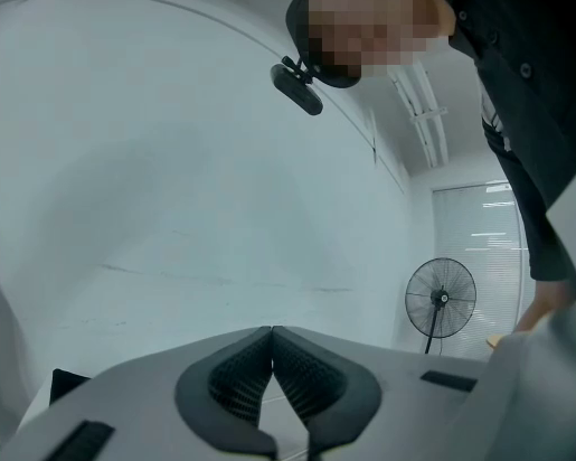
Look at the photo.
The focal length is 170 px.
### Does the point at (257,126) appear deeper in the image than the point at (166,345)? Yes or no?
yes

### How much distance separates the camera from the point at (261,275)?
49.0 centimetres

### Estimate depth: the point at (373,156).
122.5 centimetres

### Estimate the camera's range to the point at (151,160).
31.5 centimetres

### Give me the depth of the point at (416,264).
180.8 centimetres

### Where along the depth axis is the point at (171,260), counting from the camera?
33.3 centimetres

